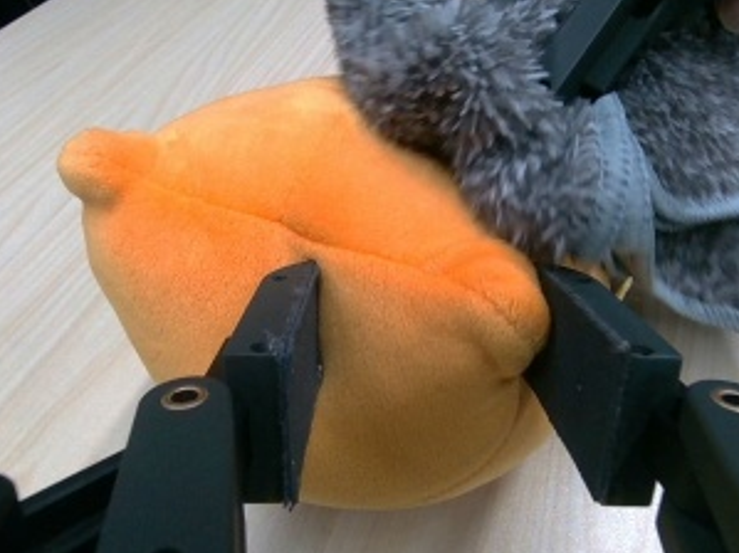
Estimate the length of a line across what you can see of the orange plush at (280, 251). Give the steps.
True span ≈ 9.6 cm
Edge pixels: (166, 127), (490, 480)
Span in pixels = sqrt((490 - 166)^2 + (480 - 127)^2) = 479 px
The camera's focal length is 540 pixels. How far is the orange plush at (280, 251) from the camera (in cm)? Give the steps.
Distance = focal length * true span / span in pixels = 540 * 9.6 / 479 = 10.8 cm
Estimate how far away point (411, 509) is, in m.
0.164
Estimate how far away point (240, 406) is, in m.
0.068
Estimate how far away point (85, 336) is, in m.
0.226
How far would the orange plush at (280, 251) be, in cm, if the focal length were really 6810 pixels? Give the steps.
Distance = focal length * true span / span in pixels = 6810 * 9.6 / 479 = 136.5 cm
